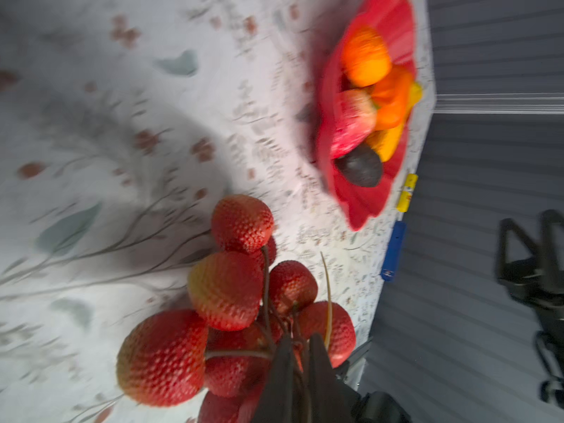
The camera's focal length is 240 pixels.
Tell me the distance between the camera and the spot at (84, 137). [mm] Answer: That's 125mm.
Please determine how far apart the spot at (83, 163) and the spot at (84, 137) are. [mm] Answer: Roughly 12mm.
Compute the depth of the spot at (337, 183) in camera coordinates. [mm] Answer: It's 310mm away.
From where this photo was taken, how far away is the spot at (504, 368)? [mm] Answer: That's 538mm.
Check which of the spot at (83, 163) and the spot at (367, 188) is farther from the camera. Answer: The spot at (367, 188) is the more distant one.
